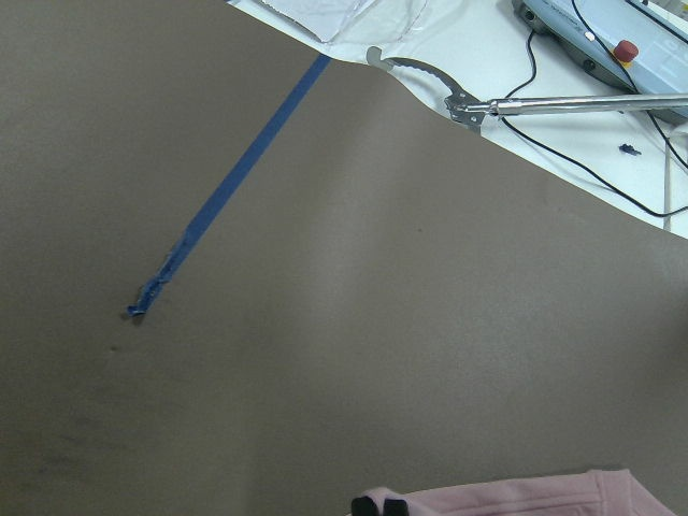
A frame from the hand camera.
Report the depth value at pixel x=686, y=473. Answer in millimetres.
Around 300 millimetres
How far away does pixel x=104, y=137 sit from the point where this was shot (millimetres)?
Around 301 millimetres
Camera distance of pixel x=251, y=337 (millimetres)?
Around 266 millimetres
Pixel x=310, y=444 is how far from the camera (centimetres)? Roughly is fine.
Around 25 centimetres
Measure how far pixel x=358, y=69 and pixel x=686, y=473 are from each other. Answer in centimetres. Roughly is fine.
Around 36 centimetres
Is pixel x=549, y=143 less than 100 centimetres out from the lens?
Yes
